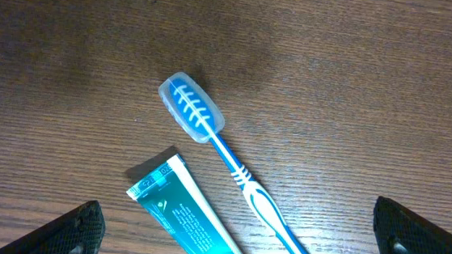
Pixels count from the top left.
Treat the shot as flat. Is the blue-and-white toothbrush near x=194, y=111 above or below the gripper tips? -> In the shot, the blue-and-white toothbrush near x=194, y=111 is above the gripper tips.
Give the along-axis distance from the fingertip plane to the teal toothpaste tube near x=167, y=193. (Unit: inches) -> Along where the gripper points, the separation between its tips and the teal toothpaste tube near x=167, y=193 is 1.7 inches.
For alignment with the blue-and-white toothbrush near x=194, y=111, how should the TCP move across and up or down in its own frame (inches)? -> To aim the arm at the blue-and-white toothbrush near x=194, y=111, jog it 0.7 inches left and 0.8 inches up.
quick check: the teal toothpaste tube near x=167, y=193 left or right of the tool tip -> Relative to the gripper, the teal toothpaste tube near x=167, y=193 is on the left.
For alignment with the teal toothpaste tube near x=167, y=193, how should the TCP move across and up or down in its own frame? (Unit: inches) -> Aligning the claw with the teal toothpaste tube near x=167, y=193 in the gripper frame takes 1.3 inches left and 1.0 inches down.
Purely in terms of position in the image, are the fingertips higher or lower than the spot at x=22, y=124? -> The fingertips are lower in the image.
